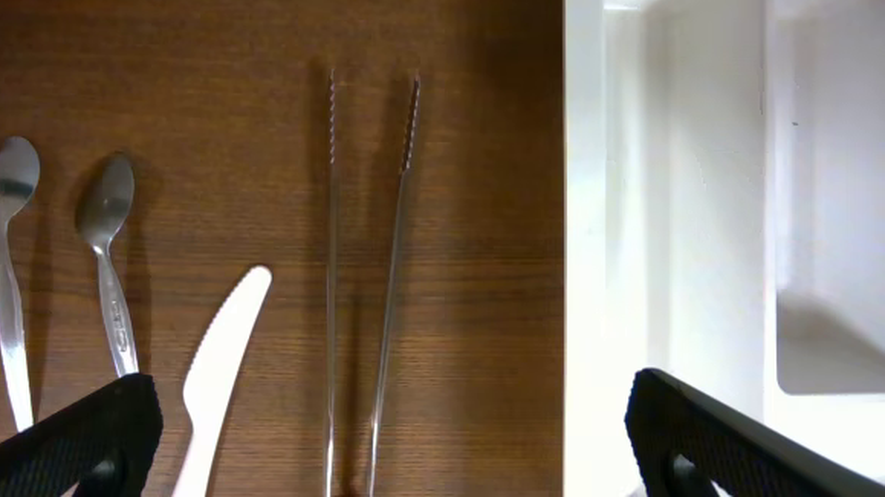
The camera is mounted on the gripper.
**From the tips of the fingers, how far is it to the white knife? Use cm. Digits only.**
17.0

**I need to center on the metal spoon near (6, 181). Shift left or right?**
left

**Sideways, where's the thin shiny metal utensil near (414, 104) compared to the fingertips? Use cm.**
right: 0.9

**What forward advance puts the fingertips level with the metal spoon near (6, 181)? Use cm. Digits only.**
14.4

**What is the depth value of the thin shiny metal utensil near (414, 104)? Use cm. Digits only.**
24.8

